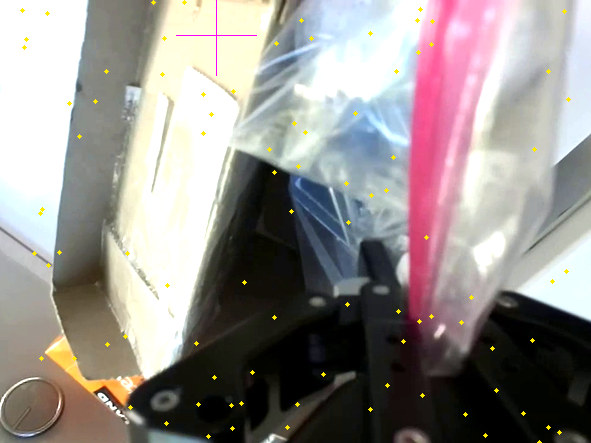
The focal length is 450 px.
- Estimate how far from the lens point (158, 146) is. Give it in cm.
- Point (158, 146) is at a depth of 23.1 centimetres.
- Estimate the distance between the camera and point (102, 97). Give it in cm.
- From where the picture was taken, point (102, 97) is about 24.3 centimetres away.
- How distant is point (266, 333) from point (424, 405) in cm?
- Measured point to point, point (424, 405) and point (266, 333) are 4.1 centimetres apart.
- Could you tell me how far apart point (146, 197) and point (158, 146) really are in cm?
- The actual distance between point (146, 197) and point (158, 146) is close to 3.0 centimetres.
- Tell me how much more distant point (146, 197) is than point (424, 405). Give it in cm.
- From the camera, point (146, 197) is more distant than point (424, 405) by 16.7 centimetres.
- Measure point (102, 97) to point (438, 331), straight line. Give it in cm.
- A string stretched from point (102, 97) to point (438, 331) would measure 21.4 centimetres.
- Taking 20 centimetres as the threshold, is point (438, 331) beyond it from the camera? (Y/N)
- N
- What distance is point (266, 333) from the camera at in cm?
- The picture puts point (266, 333) at a depth of 10.6 centimetres.
